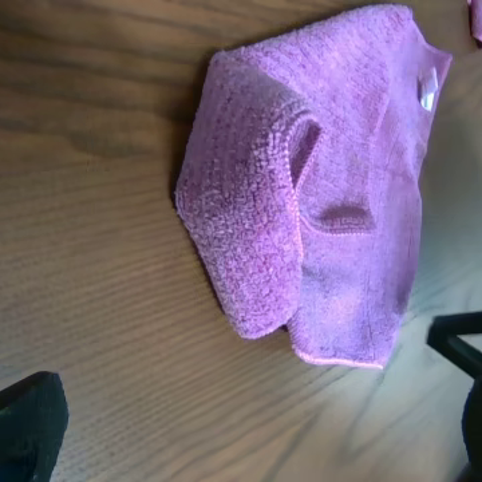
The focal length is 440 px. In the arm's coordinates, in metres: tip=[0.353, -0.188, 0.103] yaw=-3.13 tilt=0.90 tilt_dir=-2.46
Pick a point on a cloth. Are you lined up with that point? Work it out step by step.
Cloth: at (276, 99)
Going straight down, the gripper lands at: (60, 332)
Gap right in the image ≈ 0.071 m
Gap up in the image ≈ 0.101 m
Image right, in the arm's axes = (cos(yaw), sin(yaw)) = (cos(-3.13), sin(-3.13)) = (-1.000, -0.012)
Image up, in the arm's axes = (-sin(yaw), cos(yaw)) = (0.012, -1.000)
Move = gap right * image right + gap up * image up = 0.071 * (-1.000, -0.012) + 0.101 * (0.012, -1.000) = (-0.070, -0.102) m
New position = tip + move = (0.353, -0.188) + (-0.070, -0.102) = (0.283, -0.290) m
Distance to move = sqrt((-0.070)^2 + (-0.102)^2) = 0.124 m
Lined up (within 0.02 m)? 0.124 >= 0.02, so no
